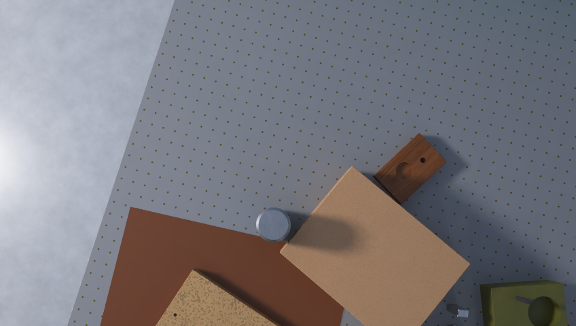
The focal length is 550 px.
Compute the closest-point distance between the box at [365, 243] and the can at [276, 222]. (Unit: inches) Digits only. 0.4
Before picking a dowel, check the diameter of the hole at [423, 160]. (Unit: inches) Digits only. 0.4
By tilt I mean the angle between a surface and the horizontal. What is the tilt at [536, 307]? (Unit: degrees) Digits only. 0
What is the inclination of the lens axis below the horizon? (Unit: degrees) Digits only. 84
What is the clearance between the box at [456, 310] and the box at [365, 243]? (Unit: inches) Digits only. 1.4
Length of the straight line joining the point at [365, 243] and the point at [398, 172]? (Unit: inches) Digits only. 6.1
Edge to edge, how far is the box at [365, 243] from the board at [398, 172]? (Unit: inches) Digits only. 0.5
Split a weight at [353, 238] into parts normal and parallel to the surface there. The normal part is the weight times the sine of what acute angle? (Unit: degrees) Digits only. 90
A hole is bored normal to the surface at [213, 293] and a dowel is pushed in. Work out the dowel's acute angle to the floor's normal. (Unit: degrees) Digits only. 0
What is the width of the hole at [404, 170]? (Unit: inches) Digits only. 1.1
